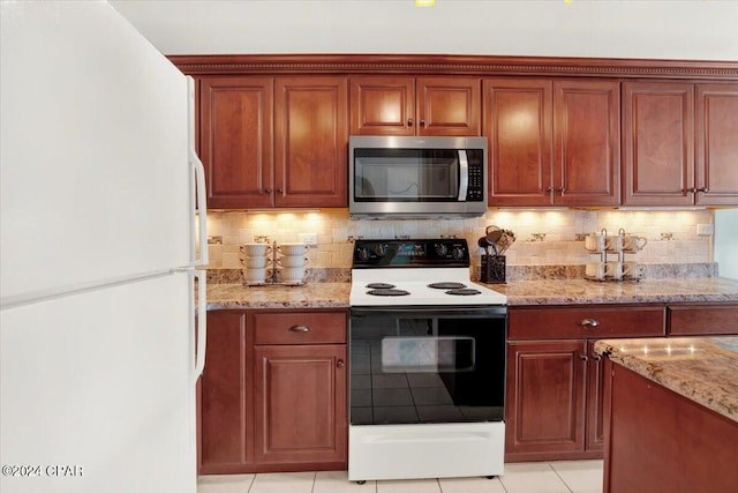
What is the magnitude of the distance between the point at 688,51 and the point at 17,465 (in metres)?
3.51

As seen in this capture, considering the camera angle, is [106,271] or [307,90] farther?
[307,90]

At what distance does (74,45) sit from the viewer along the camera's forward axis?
71 cm

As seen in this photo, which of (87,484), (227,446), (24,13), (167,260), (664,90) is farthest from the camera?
(664,90)

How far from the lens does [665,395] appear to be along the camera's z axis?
85cm

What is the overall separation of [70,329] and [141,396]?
0.98ft

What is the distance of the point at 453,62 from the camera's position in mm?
2232

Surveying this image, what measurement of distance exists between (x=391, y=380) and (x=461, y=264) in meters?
0.92

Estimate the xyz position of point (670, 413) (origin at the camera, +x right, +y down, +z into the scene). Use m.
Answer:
(0.66, 0.37, 0.83)

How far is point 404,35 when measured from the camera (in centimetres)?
219

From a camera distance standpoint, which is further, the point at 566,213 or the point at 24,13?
the point at 566,213

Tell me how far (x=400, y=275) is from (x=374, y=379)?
2.40 ft

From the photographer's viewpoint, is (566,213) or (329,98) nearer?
(329,98)

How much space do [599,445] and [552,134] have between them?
5.80ft

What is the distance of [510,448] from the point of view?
6.61 ft

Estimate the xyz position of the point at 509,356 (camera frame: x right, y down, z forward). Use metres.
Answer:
(0.73, 0.57, 1.99)

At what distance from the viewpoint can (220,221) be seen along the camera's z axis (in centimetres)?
254

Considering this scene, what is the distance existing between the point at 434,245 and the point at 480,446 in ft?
3.84

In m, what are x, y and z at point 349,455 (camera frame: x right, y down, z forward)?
(-0.10, 1.05, 1.92)

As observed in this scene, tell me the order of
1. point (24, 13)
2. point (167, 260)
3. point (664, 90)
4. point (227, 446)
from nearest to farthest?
1. point (24, 13)
2. point (167, 260)
3. point (227, 446)
4. point (664, 90)

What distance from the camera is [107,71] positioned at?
31.7 inches

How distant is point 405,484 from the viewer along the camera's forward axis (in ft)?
6.36

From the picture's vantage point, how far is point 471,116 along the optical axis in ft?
7.47
